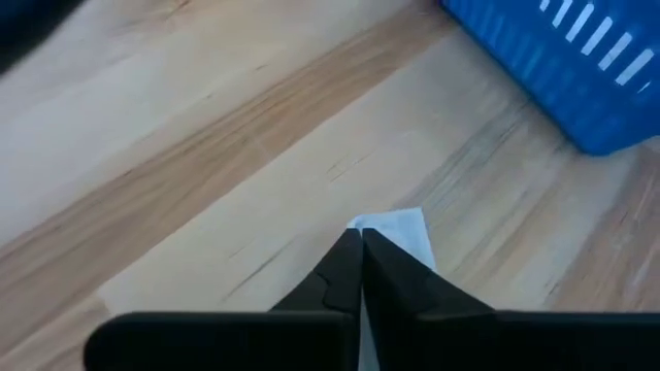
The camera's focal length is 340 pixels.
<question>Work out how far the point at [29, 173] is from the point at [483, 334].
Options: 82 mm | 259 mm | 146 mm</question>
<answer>146 mm</answer>
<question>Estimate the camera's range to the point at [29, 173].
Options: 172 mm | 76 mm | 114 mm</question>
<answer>114 mm</answer>
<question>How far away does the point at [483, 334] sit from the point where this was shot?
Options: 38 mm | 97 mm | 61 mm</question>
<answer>38 mm</answer>
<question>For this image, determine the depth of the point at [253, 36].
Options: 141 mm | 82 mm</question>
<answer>141 mm</answer>
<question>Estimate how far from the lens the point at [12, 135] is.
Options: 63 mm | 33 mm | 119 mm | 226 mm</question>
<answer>119 mm</answer>
